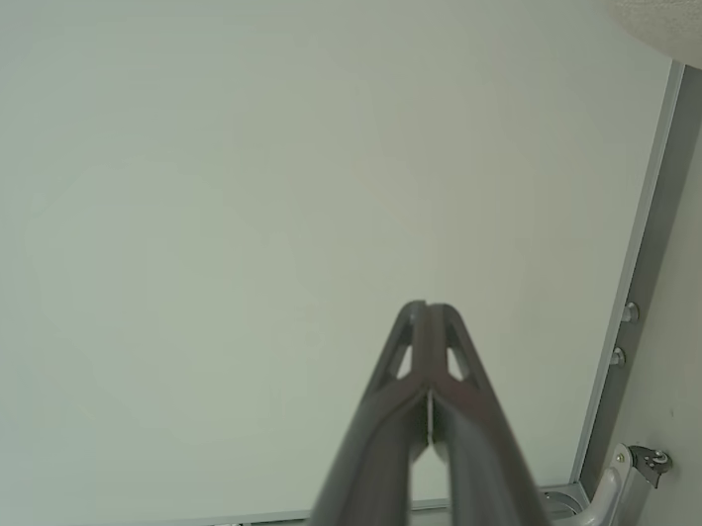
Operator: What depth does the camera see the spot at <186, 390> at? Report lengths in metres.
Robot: About 0.813 m.
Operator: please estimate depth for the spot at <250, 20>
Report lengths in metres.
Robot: About 0.583 m.
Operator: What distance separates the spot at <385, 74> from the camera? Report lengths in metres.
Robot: About 0.603 m.
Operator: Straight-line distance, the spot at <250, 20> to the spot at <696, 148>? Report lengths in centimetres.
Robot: About 62.7 cm.
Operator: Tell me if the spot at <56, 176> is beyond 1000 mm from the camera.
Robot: No.
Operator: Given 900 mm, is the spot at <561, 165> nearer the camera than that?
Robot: Yes.
